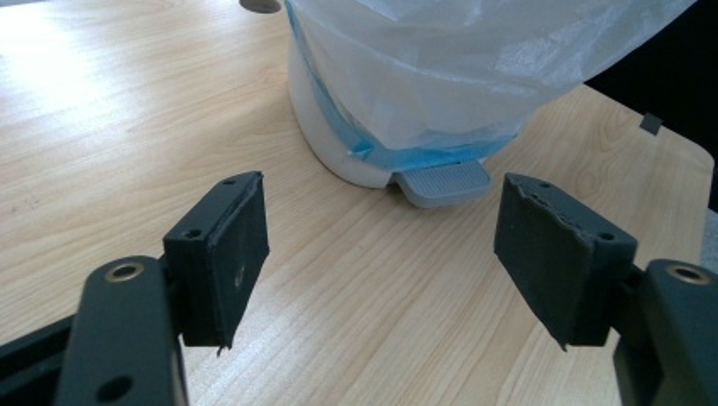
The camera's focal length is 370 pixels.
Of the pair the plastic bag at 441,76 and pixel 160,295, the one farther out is the plastic bag at 441,76.
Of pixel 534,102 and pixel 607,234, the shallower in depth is pixel 607,234.
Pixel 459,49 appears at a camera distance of 16.8 cm.
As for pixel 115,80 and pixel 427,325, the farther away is pixel 115,80.
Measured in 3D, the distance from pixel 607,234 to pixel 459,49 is 12.1 cm.
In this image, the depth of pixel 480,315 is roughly 23.1 cm.
